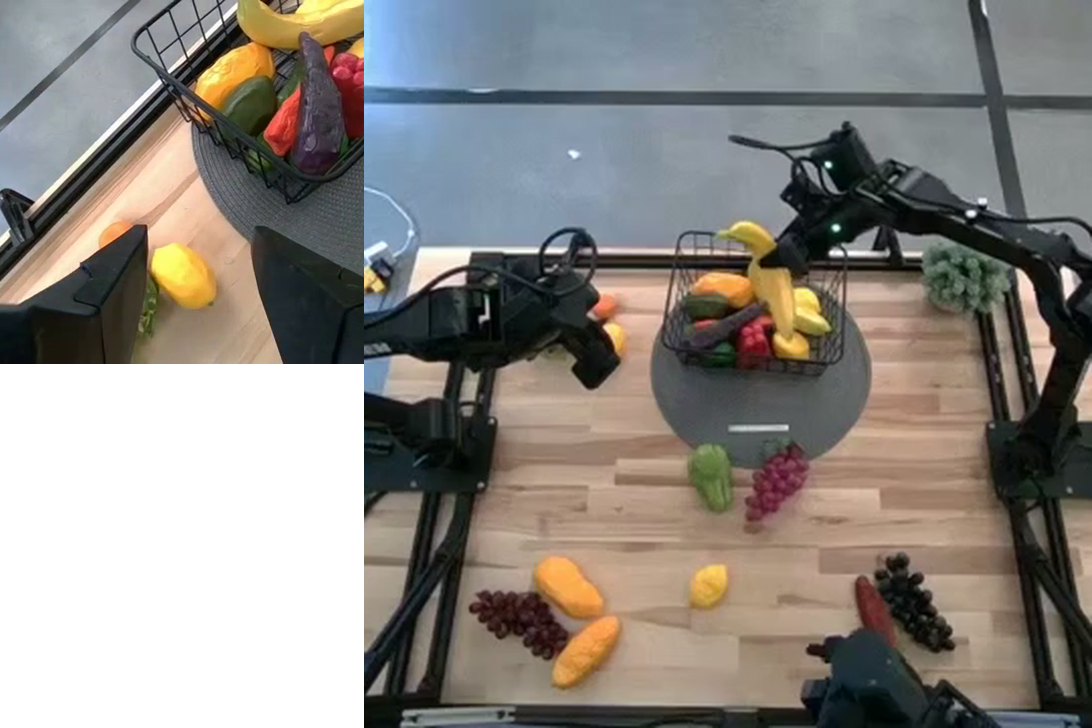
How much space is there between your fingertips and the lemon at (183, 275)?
184 millimetres
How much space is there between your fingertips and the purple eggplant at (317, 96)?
215 millimetres
